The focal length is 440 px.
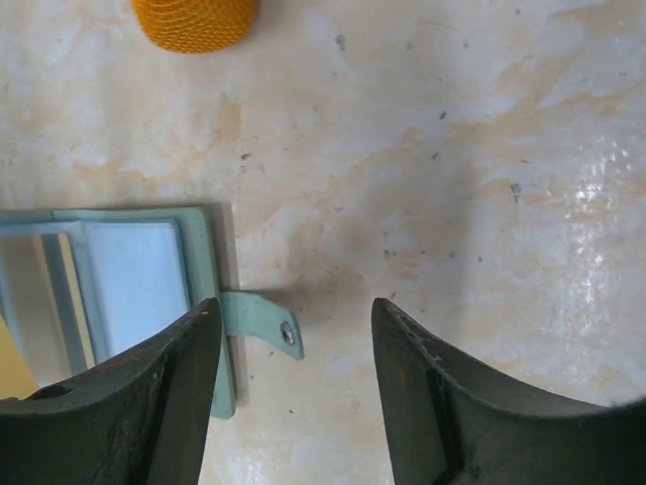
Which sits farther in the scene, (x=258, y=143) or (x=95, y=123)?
(x=95, y=123)

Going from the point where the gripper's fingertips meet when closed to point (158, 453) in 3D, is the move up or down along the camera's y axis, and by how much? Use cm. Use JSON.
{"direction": "down", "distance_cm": 2.0}

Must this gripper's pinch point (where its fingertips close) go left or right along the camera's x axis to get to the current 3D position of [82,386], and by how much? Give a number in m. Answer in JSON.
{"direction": "left", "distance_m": 0.033}

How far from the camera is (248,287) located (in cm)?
20.1

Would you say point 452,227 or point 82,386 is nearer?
point 82,386

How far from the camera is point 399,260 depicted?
176 millimetres

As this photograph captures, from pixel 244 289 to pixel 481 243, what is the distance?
0.344 feet

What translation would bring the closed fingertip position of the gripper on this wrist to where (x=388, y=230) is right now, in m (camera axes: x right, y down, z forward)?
(0.035, -0.026, 0.026)

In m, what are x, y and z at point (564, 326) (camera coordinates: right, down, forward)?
(0.088, 0.031, 0.162)

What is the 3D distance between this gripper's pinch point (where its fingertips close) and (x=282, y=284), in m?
0.047

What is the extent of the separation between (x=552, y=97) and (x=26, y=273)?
0.850 feet

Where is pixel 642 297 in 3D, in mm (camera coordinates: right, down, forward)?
(110, 19, 152)

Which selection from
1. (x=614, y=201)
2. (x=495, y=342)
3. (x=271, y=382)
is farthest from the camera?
(x=271, y=382)

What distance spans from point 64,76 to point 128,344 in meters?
0.137

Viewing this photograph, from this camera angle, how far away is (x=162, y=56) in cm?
19.0

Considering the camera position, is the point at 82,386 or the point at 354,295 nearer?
the point at 82,386

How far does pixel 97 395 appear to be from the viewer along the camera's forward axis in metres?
0.068

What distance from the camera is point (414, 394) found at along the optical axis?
0.099m

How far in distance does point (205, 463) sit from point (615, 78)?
25.1cm

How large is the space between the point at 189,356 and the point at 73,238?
0.482ft

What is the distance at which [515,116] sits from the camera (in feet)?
0.500

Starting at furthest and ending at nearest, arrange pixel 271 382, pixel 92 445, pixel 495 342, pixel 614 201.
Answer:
pixel 271 382, pixel 495 342, pixel 614 201, pixel 92 445

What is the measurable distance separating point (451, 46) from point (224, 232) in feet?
0.391

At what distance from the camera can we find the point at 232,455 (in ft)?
0.742

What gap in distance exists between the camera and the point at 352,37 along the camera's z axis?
6.45 inches

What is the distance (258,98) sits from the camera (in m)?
0.180

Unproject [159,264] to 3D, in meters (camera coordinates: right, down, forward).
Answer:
(-0.074, 0.010, 0.196)
